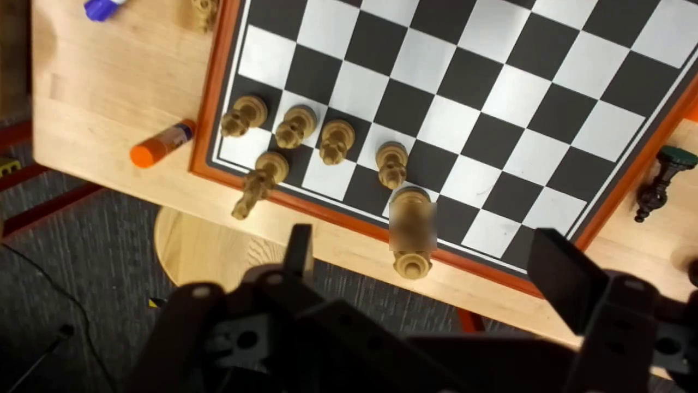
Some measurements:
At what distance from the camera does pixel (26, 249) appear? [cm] 175.3 cm
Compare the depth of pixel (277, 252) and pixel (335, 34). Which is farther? pixel (277, 252)
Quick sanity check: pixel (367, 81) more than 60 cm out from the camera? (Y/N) N
